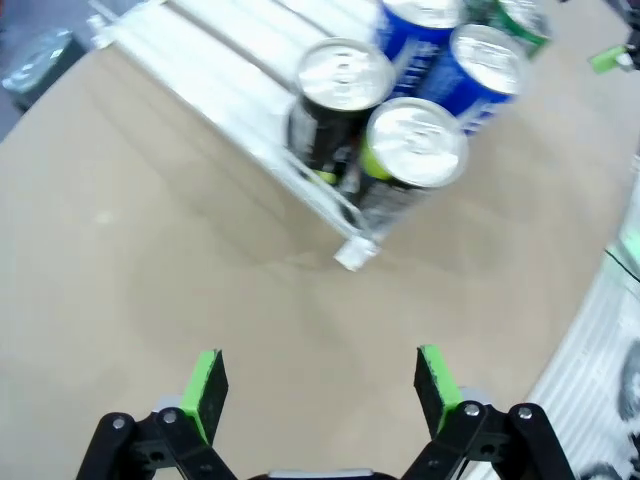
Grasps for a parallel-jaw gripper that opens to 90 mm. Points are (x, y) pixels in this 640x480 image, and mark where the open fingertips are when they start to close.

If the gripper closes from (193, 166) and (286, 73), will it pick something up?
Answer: No

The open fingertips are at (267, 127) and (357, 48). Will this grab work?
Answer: Yes

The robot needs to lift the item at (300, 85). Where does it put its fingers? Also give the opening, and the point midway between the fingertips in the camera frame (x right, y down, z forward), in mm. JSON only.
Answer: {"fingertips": [[278, 69], [399, 86]], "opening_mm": 79, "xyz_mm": [12, -106, 213]}

